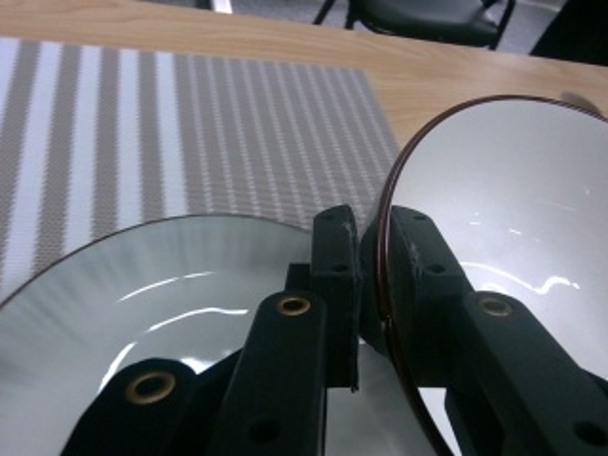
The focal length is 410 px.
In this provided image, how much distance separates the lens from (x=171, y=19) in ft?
1.07

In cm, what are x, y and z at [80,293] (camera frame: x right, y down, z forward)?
(-8.7, 2.6, 16.8)

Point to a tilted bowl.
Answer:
(574, 247)

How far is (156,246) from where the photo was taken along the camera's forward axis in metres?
0.18

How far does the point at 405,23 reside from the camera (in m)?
0.87

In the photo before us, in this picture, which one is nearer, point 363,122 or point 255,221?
point 255,221

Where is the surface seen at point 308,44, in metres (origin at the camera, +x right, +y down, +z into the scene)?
(0.005, -0.156, 0.350)

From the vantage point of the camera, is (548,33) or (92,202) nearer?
(92,202)

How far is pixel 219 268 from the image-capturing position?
19.2cm

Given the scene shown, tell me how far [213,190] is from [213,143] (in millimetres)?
38

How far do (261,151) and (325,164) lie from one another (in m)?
0.04

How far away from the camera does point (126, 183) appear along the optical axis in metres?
0.23

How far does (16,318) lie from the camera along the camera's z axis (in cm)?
15.1

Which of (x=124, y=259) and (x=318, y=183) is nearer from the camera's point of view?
(x=124, y=259)

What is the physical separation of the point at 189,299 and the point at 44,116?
0.474 ft

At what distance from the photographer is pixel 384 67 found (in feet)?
1.18

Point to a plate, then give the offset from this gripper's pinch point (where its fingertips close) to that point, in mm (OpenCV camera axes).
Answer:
(137, 314), offset (-88, 29, 68)

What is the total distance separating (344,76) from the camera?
0.34m

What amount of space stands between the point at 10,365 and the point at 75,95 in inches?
6.71
